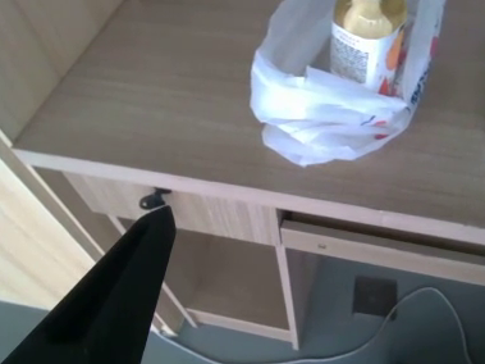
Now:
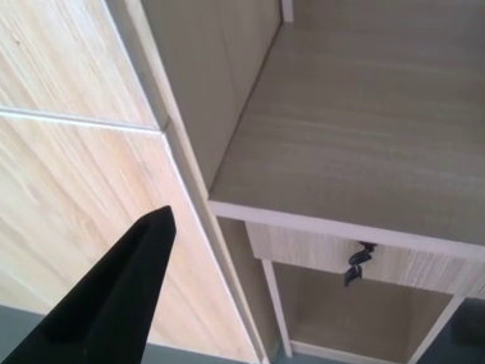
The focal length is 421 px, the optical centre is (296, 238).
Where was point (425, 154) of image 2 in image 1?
[214, 109]
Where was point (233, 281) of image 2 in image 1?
[82, 235]
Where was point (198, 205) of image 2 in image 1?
[4, 153]
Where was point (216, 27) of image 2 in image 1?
out of view
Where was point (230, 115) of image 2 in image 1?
[43, 75]
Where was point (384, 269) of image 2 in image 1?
[193, 219]
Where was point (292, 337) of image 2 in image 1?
[187, 305]
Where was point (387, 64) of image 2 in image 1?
[209, 34]
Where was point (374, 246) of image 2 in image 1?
[168, 192]
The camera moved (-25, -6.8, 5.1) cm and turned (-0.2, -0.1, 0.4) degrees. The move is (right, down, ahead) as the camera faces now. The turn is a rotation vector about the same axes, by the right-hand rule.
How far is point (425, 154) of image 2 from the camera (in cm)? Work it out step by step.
Same point in image 1: (214, 109)
Lens distortion: small
Corrected for the turn = (214, 109) rotated by (0.2, 0.1, -0.4) degrees = (214, 108)
Shift in x = 214 − 425 = -211 px
Pixels from centre = 214 − 296 = -82 px
Depth = (focal length × move right − pixels from centre × move ahead) ÷ shift = (421 × (-25) − (-82) × 5.1) ÷ (-211) = (-10525 − (-418.2)) ÷ (-211) = -10106.8 ÷ (-211) = 47.9 cm
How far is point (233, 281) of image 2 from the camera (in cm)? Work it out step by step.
Same point in image 1: (82, 235)
Lens distortion: small
Corrected for the turn = (82, 235) rotated by (0.2, 0.1, -0.4) degrees = (83, 235)
Shift in x = 83 − 233 = -150 px
Pixels from centre = 83 − 296 = -213 px
Depth = (focal length × move right − pixels from centre × move ahead) ÷ shift = (421 × (-25) − (-213) × 5.1) ÷ (-150) = (-10525 − (-1086.3)) ÷ (-150) = -9438.7 ÷ (-150) = 62.9 cm
